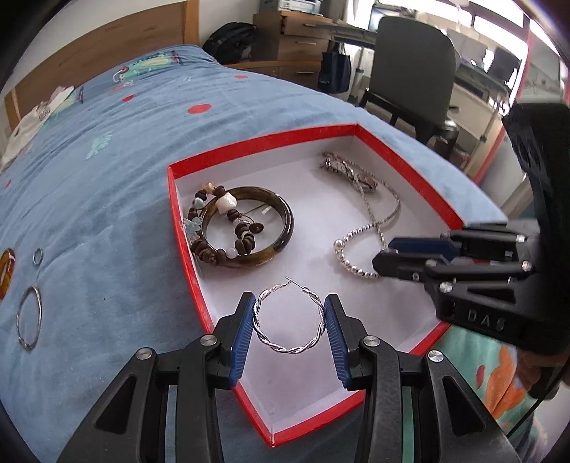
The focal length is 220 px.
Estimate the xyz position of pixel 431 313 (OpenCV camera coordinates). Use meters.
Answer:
(0.110, 0.054, 0.139)

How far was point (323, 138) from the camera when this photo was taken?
21.2 cm

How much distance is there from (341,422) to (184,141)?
326 mm

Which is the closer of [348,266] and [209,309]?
[209,309]

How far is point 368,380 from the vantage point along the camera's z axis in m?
0.06

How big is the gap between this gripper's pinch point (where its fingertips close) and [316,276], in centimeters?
3.1

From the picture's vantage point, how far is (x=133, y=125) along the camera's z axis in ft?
0.94

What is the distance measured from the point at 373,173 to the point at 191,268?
0.663 feet

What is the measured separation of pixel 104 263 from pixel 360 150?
27.6 cm

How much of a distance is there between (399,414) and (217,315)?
11.6cm

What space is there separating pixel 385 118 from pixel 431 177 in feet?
5.20

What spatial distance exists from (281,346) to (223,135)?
0.25m

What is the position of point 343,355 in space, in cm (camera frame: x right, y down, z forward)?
(2.0, 4.1, 7.2)

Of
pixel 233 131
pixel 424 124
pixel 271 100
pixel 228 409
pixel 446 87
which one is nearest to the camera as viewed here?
pixel 228 409

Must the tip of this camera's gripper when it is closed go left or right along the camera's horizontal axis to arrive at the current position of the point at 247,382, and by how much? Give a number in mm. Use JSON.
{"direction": "left", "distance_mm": 24}

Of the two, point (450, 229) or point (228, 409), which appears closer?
point (228, 409)

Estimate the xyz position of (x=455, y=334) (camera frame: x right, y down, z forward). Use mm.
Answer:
(131, 72, 126)

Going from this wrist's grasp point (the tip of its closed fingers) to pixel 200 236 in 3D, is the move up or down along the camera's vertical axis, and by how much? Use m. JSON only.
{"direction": "up", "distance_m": 0.040}

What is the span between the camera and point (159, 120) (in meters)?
0.29

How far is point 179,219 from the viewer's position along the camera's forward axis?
5.33 inches

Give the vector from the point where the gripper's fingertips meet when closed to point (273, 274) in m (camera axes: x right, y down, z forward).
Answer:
(-0.011, -0.013, 0.019)

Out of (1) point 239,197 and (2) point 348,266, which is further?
(1) point 239,197

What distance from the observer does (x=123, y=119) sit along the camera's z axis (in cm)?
30.6

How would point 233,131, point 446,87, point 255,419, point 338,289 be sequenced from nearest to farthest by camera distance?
point 255,419 < point 338,289 < point 233,131 < point 446,87

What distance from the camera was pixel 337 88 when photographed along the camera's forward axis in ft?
4.31

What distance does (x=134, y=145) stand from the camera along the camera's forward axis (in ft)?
0.78

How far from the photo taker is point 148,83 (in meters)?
0.50
